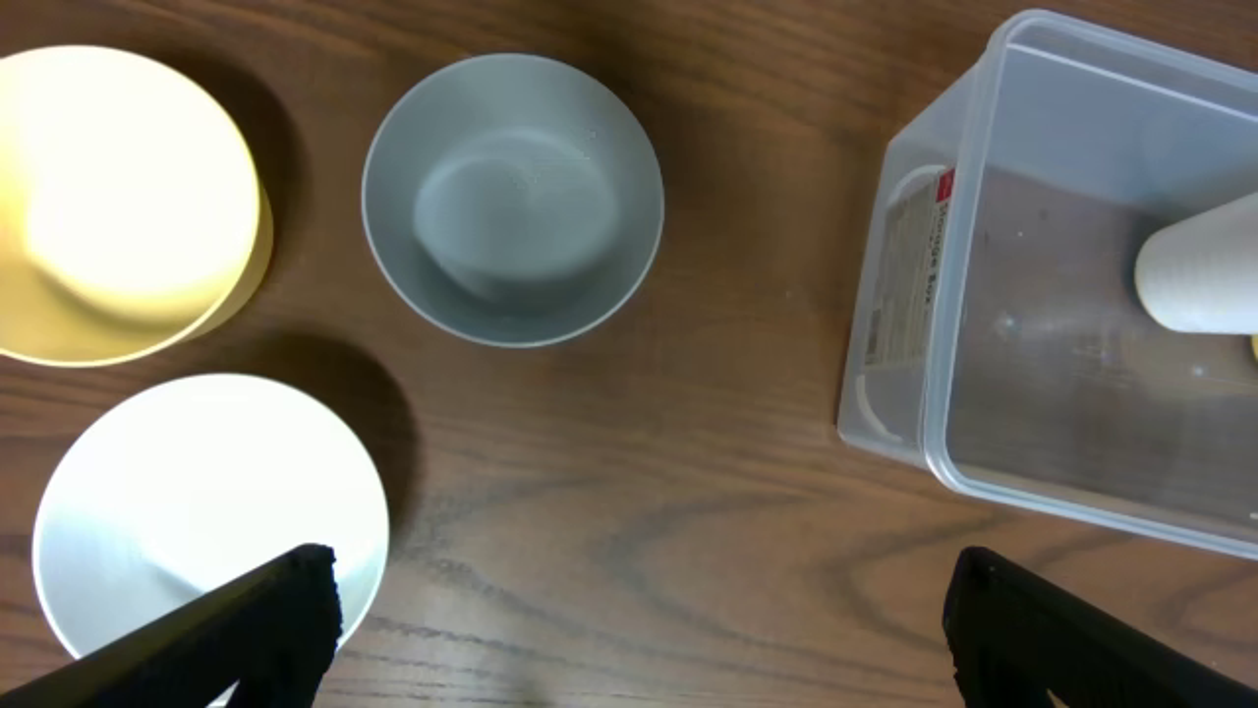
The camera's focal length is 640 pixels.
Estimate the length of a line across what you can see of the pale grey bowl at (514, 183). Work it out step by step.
Real size ≈ 12.1 cm
Opposite edges: (362, 201), (663, 201)
Size in the image = 663 - 362 = 301 px
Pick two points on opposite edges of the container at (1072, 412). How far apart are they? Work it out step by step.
Real size ≈ 18.4 cm
Opposite edges: (1039, 511), (1134, 38)
Size in the image = √((1134 - 1039)² + (511 - 38)²) = 482 px
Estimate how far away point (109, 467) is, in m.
0.242
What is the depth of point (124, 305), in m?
0.272
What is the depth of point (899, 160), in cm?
30.8
